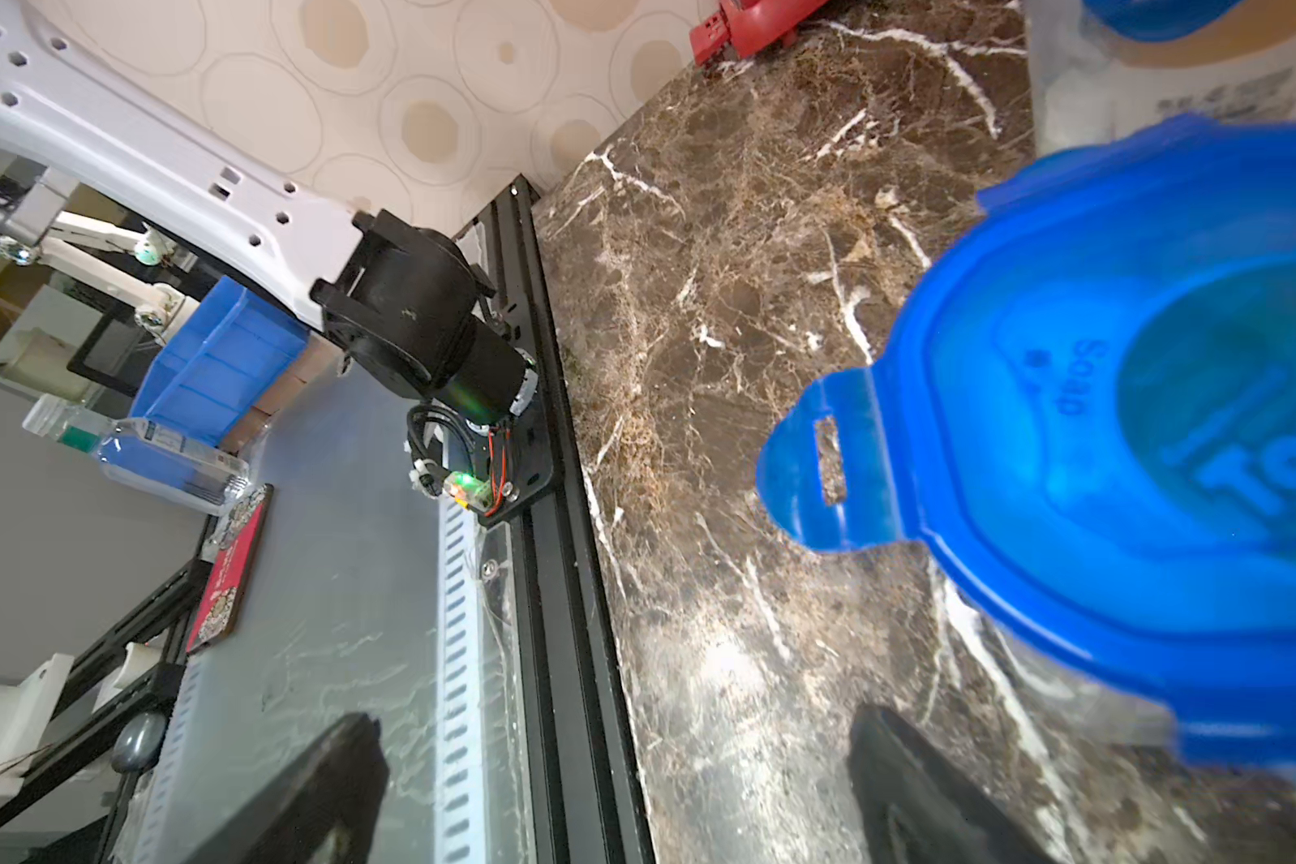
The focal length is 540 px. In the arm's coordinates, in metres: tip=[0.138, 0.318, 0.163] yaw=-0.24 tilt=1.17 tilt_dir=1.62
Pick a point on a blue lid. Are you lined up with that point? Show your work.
Blue lid: pixel (1117, 419)
Where the gripper would land if lowered straight down: (849, 796)
Offset right in the image ~ 0.085 m
Offset up in the image ~ 0.035 m
Image right, in the arm's axes = (cos(yaw), sin(yaw)) = (cos(-0.24), sin(-0.24)) = (0.971, -0.238)
Image up, in the arm's axes = (-sin(yaw), cos(yaw)) = (0.238, 0.971)
Move = offset right * image right + offset up * image up = 0.085 * (0.971, -0.238) + 0.035 * (0.238, 0.971) = (0.091, 0.014) m
Goal = tip + move = (0.138, 0.318) + (0.091, 0.014) = (0.229, 0.332) m
Distance to move = sqrt(0.091**2 + 0.014**2) = 0.092 m
Lined up (within 0.02 m)? 0.092 >= 0.02, so no
